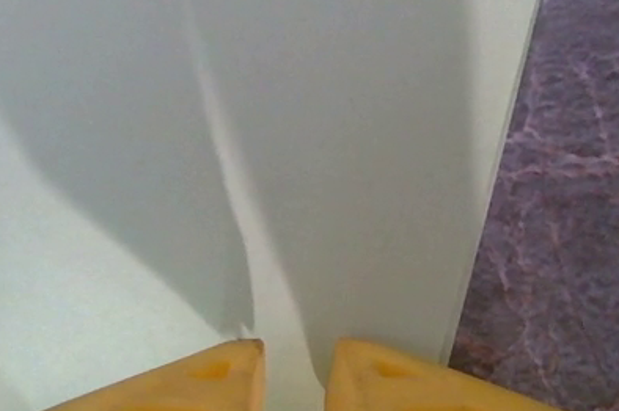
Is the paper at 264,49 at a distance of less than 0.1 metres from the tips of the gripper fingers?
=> Yes
